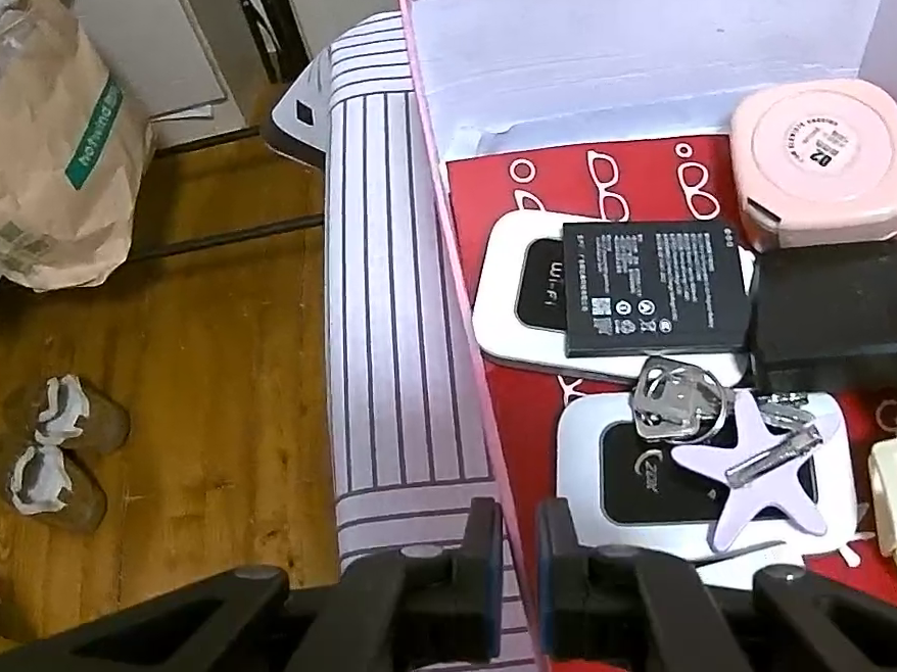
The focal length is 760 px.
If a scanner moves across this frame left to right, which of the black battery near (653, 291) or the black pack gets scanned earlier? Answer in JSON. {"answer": "the black battery"}
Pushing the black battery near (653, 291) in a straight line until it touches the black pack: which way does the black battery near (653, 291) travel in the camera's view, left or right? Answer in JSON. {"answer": "right"}
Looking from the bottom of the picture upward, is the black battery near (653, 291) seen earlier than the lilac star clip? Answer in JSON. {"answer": "no"}
